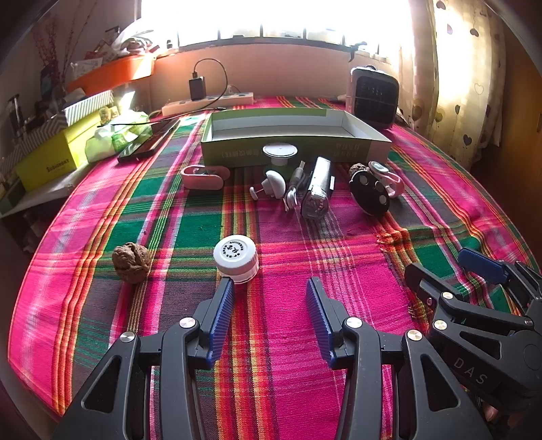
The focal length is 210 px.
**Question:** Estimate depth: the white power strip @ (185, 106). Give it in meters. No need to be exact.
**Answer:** 0.46 m or so.

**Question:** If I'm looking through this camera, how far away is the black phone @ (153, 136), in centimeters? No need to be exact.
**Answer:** About 31 cm from the camera.

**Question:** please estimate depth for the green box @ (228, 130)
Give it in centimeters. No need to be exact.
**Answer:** 32 cm or so.

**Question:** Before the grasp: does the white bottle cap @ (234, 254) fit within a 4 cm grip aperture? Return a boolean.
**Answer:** true

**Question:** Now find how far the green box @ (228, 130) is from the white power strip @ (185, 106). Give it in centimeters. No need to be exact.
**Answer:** Best guess: 27 cm.

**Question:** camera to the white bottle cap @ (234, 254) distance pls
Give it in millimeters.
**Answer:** Its depth is about 123 mm.

